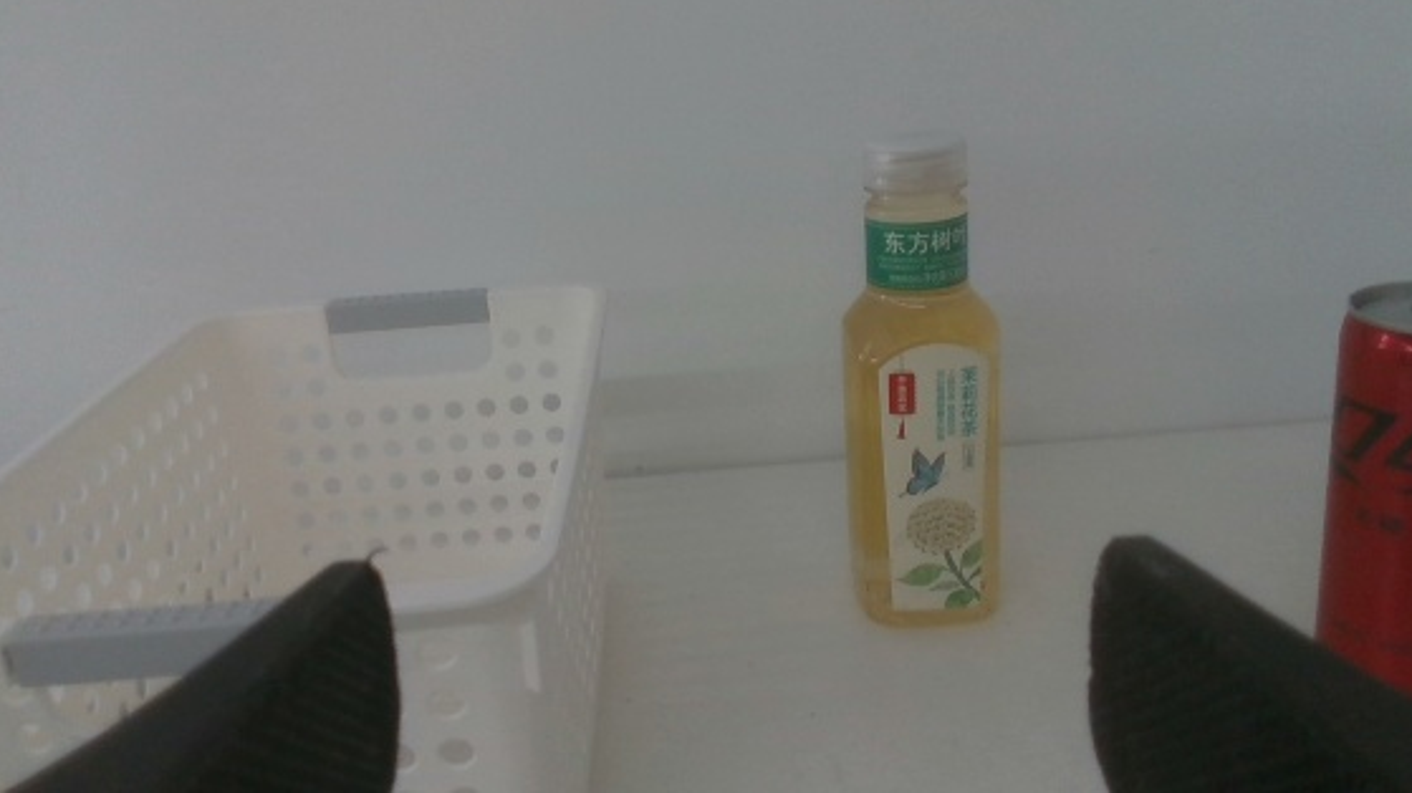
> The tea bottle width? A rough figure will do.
60mm.
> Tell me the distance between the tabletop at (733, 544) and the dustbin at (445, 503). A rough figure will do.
144mm.
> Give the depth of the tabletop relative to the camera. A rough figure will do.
580mm.
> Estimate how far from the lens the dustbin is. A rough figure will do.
545mm.
